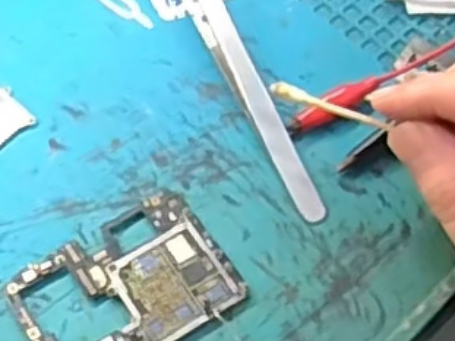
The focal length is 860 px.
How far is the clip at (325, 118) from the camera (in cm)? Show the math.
Edge pixels: (291, 118), (372, 93)
Real span ≈ 3.1 cm
Apparent span = √((372 - 291)² + (118 - 93)²) = 85 px
Distance from the camera = focal length · real span / apparent span = 860 · 3.1 / 85 = 31.4 cm
